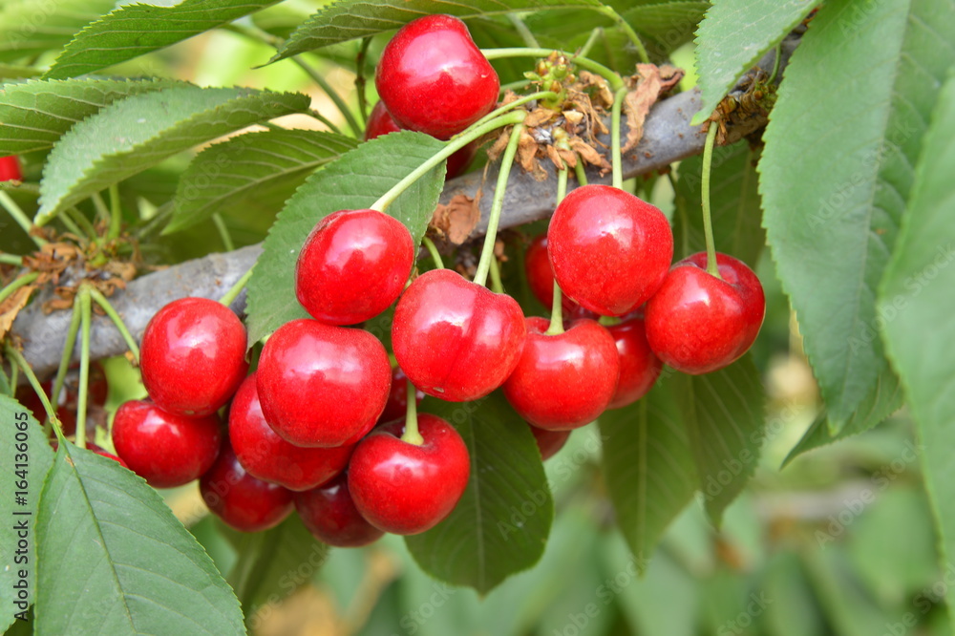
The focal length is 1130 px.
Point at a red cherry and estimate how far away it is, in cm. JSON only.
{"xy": [456, 336], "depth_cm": 20.0}
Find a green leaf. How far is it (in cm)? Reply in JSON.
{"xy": [149, 137], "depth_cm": 21.9}
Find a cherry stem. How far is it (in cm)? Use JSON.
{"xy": [498, 204], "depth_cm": 21.7}
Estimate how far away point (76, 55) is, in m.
0.23
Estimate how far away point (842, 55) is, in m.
0.20
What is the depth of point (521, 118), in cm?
23.1
